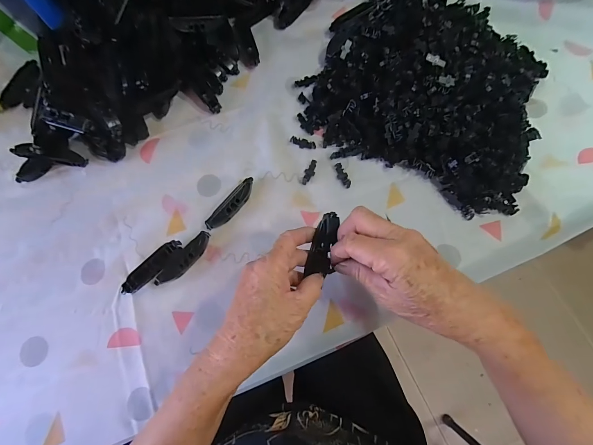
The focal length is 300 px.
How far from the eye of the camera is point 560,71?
417mm

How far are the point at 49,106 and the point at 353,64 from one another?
393 mm

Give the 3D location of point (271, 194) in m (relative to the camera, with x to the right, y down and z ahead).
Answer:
(-0.033, -0.037, 0.390)

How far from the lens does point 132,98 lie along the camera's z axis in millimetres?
392

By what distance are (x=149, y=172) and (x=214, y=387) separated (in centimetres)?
29.6

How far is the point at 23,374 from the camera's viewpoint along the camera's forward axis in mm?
328

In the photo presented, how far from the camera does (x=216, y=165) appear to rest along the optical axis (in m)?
0.40

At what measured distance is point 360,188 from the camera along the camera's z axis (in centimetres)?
38.5

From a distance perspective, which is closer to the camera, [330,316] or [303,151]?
[330,316]

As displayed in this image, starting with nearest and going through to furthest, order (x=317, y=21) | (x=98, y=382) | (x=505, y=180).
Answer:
(x=98, y=382) < (x=505, y=180) < (x=317, y=21)

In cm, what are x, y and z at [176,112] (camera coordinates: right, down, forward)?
(-17.1, -15.7, 42.8)

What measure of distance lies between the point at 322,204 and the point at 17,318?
38.2 centimetres

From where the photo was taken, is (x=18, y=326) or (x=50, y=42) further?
(x=50, y=42)

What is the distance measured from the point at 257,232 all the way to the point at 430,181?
23.1 cm

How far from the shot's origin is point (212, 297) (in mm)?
353

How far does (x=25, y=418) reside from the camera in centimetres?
31.6

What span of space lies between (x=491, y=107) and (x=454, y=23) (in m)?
0.13

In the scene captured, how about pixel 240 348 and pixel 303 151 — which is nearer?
pixel 240 348

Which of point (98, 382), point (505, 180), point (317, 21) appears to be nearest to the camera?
point (98, 382)

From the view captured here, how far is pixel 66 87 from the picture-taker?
1.276 ft

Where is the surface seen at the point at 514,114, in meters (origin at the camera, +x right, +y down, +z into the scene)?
(0.265, -0.132, 0.365)

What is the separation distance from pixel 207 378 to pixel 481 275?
0.31 metres

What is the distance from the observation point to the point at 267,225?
0.38 m
